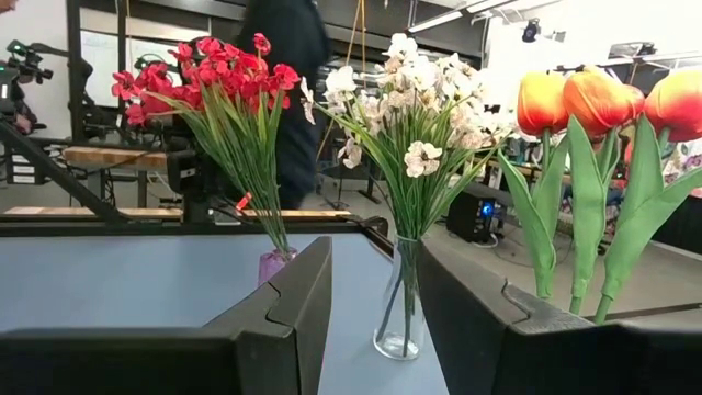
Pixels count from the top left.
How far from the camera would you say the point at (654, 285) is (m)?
roughly 2.93m
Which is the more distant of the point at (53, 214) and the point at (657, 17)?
the point at (657, 17)
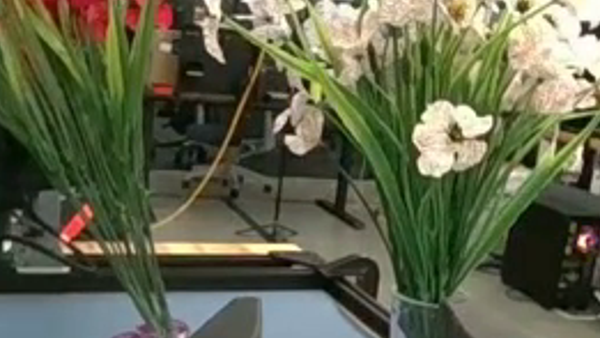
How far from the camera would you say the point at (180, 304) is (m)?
roughly 0.74m
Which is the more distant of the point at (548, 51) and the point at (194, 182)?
the point at (194, 182)
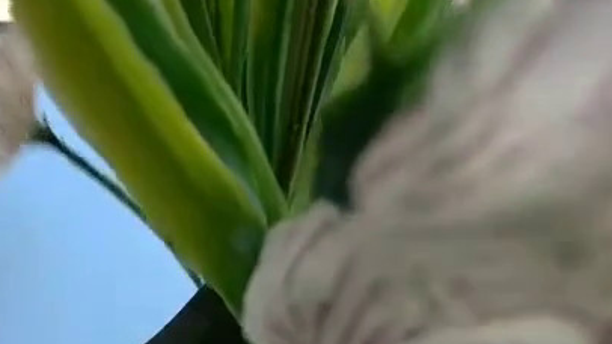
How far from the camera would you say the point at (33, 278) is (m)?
roughly 0.29m
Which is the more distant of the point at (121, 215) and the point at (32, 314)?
the point at (121, 215)
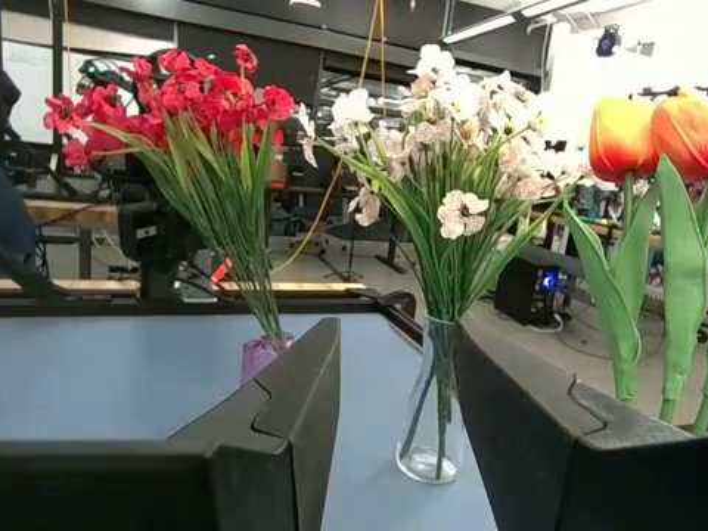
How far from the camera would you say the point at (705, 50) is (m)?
roughly 3.93m
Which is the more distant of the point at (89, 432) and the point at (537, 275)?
the point at (537, 275)
